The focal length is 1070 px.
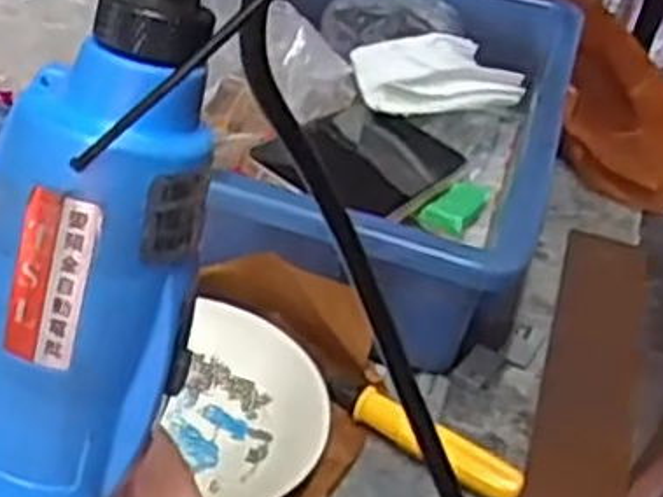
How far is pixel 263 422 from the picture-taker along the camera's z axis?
446mm

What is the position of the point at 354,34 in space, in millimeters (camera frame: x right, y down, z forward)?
(12, -129, 646)

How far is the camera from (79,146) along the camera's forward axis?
0.518 feet

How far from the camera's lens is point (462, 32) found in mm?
649

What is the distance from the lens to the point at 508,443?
0.466 meters

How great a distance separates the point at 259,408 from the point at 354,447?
42 millimetres

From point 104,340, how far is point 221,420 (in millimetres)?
277

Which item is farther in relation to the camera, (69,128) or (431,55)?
(431,55)

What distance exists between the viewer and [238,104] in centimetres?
57.4

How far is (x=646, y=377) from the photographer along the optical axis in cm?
160.9

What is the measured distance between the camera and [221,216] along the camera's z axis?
451 millimetres

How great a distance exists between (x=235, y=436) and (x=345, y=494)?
0.048 metres

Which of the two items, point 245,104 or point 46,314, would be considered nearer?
point 46,314

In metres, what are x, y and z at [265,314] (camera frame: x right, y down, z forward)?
(-0.030, 0.029, 0.473)

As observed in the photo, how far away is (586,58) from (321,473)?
37.0 centimetres

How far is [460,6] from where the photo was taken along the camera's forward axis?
65.2 centimetres

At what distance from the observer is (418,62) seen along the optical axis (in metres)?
0.612

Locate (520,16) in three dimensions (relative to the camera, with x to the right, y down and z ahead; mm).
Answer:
(107, -135, 641)

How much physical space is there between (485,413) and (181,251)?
1.071 ft

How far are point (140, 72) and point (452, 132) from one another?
1.540ft
